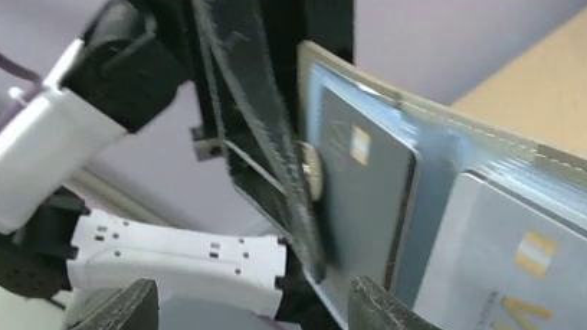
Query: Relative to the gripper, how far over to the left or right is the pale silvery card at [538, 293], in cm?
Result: 6.9 right
